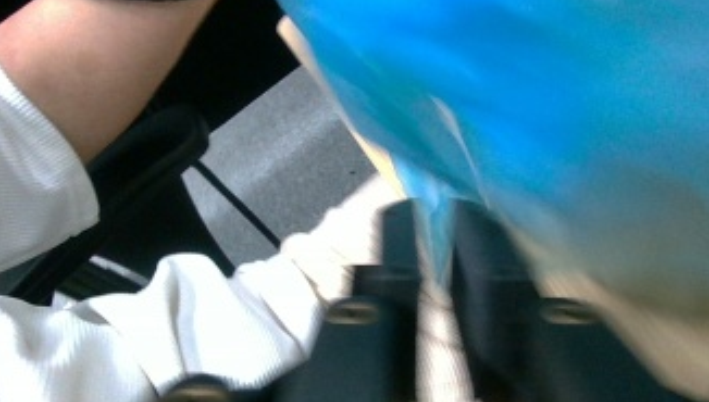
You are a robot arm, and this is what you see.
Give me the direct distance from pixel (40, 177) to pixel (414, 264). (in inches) 13.4
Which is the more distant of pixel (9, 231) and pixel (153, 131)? pixel (153, 131)
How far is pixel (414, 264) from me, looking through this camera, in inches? 3.4
